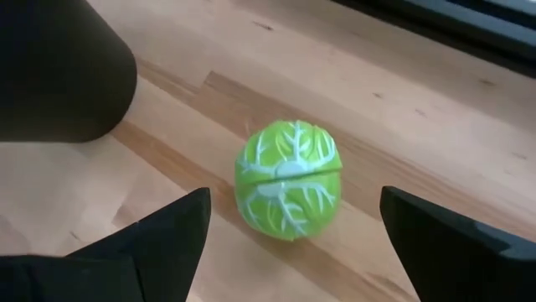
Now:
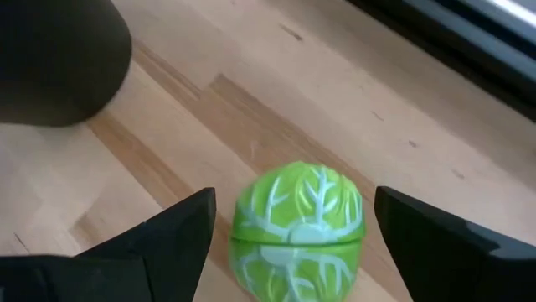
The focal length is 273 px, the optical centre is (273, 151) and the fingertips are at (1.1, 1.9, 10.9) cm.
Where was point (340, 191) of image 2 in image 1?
[312, 135]
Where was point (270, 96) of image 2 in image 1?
[254, 81]
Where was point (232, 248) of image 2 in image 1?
[237, 195]
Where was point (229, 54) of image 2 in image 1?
[215, 54]
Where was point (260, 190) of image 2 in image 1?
[249, 145]
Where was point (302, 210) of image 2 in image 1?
[283, 152]
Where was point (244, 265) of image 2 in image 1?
[248, 204]
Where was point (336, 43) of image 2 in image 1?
[301, 26]
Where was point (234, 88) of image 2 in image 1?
[224, 81]
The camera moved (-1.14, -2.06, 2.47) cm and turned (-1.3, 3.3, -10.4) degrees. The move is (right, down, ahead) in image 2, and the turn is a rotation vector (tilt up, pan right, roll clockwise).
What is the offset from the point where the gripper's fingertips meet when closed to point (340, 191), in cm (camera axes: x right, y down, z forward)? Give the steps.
Match in image 1: (312, 135)
Lens distortion: small
With the camera's turn undone = (312, 135) rotated by (1.3, -3.3, 10.4) degrees = (299, 135)
Disparity in y = 135 − 191 = -56 px
Pixels from centre = 135 − 151 = -16 px
Depth = (focal length × move down − pixels from centre × move ahead) / disparity = (273 × (-2.06) − (-16) × 2.47) / (-56) = (-562.38 − (-39.52)) / (-56) = -522.86 / (-56) = 9.3 cm
Right of the camera = (x − centre x) × depth / focal length = (340 − 273) × 9.3 / 273 = 2.3 cm
Down from the camera = (y − centre y) × depth / focal length = (191 − 151) × 9.3 / 273 = 1.4 cm
From the fingertips = (right, down, depth) − fingertips = (2.3, 1.4, 9.3) − (1.1, 1.9, 10.9) = (1.2, -0.5, -1.6) cm
If I closed now, would that point be between the fingertips? maybe
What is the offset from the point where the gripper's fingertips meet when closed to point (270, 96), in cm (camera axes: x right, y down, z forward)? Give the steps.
Match in image 1: (254, 81)
Lens distortion: small
With the camera's turn undone = (254, 81) rotated by (1.3, -3.3, 10.4) degrees = (252, 70)
Disparity in y = 70 − 96 = -26 px
Pixels from centre = 70 − 151 = -81 px
Depth = (focal length × move down − pixels from centre × move ahead) / disparity = (273 × (-2.06) − (-81) × 2.47) / (-26) = (-562.38 − (-200.07)) / (-26) = -362.31 / (-26) = 13.9 cm
Right of the camera = (x − centre x) × depth / focal length = (270 − 273) × 13.9 / 273 = -0.2 cm
Down from the camera = (y − centre y) × depth / focal length = (96 − 151) × 13.9 / 273 = -2.8 cm
From the fingertips = (right, down, depth) − fingertips = (-0.2, -2.8, 13.9) − (1.1, 1.9, 10.9) = (-1.3, -4.7, 3.0) cm
If I closed now, would that point be between the fingertips? no
